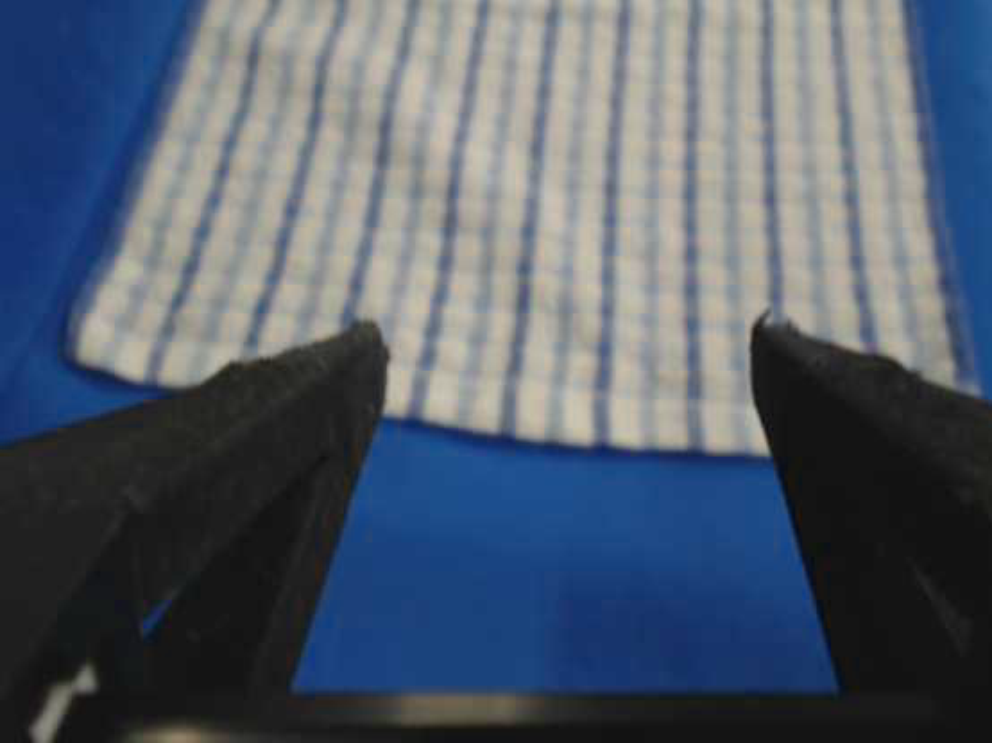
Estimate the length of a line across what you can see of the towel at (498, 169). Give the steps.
True size: about 26.4 cm
Endpoints: (135, 169), (933, 169)
Apparent size = 933 - 135 = 798 px
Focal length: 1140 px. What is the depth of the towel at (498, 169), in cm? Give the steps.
Depth = focal length * true size / apparent size = 1140 * 26.4 / 798 = 37.7 cm
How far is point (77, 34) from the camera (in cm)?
40.5
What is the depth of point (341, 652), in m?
0.290
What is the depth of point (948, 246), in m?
0.359
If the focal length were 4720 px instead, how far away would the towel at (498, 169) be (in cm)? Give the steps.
Depth = focal length * true size / apparent size = 4720 * 26.4 / 798 = 156.2 cm
